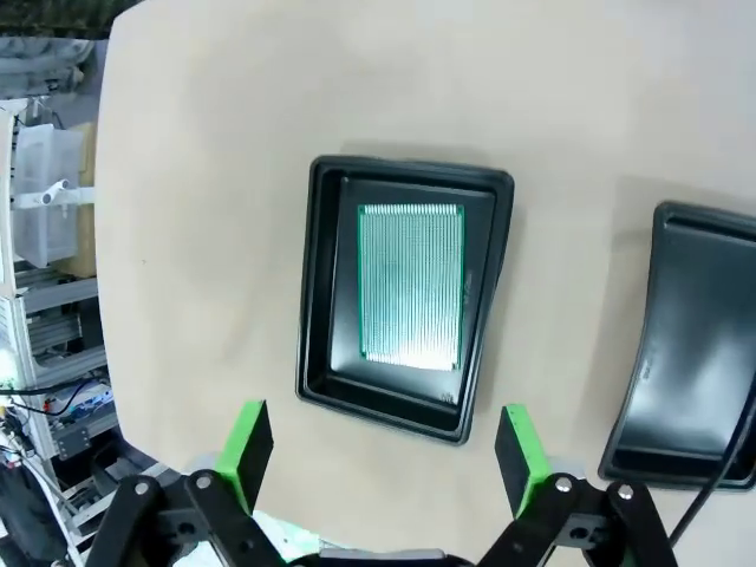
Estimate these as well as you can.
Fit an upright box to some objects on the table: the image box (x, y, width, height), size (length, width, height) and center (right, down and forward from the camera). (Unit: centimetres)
- black plastic tray: [295, 156, 219, 288], [18.7, 13.8, 3.0], [1.4, 1.0, 29.7] cm

